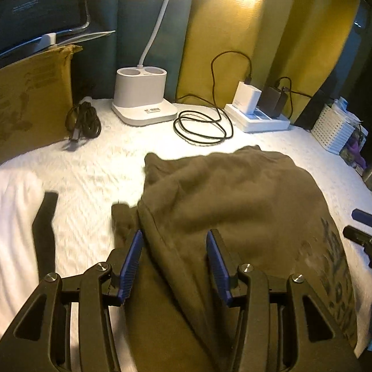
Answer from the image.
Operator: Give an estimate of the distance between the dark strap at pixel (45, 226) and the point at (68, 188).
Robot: 5 cm
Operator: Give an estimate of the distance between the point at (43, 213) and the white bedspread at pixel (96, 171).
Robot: 8 cm
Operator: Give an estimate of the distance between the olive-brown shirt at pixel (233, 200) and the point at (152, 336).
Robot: 13 cm
